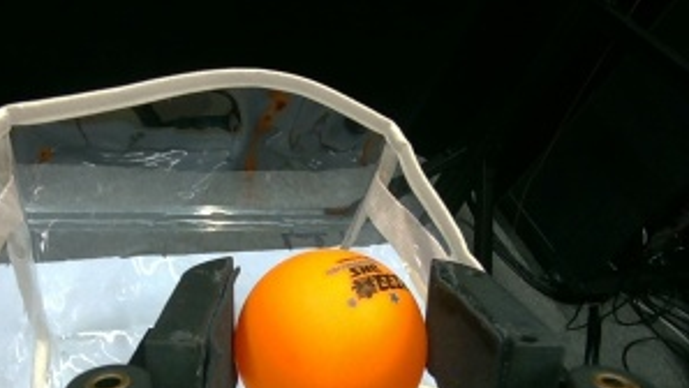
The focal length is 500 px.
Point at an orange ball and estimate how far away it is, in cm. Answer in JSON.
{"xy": [331, 342], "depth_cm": 7.7}
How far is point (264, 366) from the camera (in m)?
0.083
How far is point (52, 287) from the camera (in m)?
0.405
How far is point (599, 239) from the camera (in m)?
1.400
